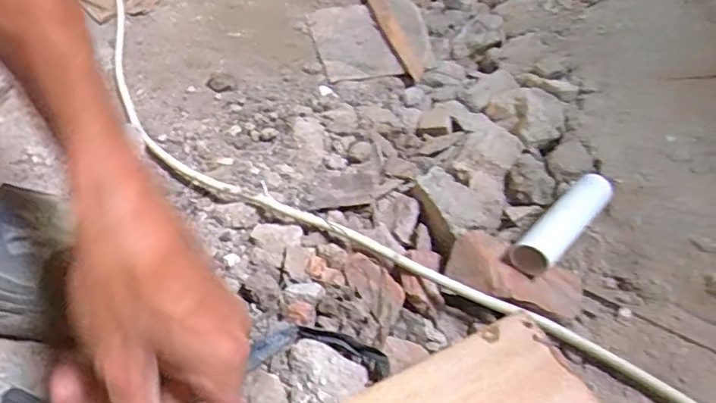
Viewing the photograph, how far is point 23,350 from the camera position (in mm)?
431

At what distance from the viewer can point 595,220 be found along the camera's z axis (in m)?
0.482

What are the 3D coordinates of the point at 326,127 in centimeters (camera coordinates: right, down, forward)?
(-3.4, -8.1, 59.7)

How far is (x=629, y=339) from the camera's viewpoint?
417 millimetres

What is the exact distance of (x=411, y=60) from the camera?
2.214 feet

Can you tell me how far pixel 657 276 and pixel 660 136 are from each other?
0.520ft

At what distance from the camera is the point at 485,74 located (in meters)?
0.662

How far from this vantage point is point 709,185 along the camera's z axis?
1.626 feet

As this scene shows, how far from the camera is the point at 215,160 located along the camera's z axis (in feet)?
1.865

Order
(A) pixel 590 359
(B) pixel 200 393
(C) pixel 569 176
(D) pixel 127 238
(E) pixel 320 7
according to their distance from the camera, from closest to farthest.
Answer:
(D) pixel 127 238 → (B) pixel 200 393 → (A) pixel 590 359 → (C) pixel 569 176 → (E) pixel 320 7

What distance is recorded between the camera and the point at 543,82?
0.617 meters

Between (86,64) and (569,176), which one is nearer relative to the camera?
(86,64)

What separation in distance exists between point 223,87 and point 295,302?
12.25 inches

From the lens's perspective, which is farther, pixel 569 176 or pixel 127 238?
pixel 569 176

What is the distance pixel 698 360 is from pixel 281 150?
40.9 centimetres

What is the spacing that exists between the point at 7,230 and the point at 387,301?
29.1cm

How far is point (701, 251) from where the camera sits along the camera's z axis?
1.492ft

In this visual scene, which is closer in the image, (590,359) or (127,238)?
(127,238)

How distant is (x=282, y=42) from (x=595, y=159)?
413mm

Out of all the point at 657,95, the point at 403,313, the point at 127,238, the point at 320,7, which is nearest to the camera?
the point at 127,238

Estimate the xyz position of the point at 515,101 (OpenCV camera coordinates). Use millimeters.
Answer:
(172, -109, 600)

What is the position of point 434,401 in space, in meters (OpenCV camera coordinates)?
(0.043, 0.113, 0.309)

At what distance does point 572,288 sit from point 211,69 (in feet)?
1.529
